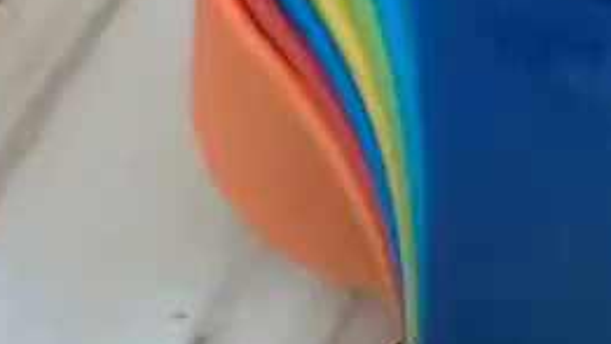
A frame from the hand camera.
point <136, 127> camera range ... 169 mm
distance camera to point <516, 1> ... 87 mm
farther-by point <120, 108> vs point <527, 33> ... 85 mm
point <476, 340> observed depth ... 79 mm
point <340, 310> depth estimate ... 154 mm
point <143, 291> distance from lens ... 159 mm
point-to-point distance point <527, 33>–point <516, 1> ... 4 mm
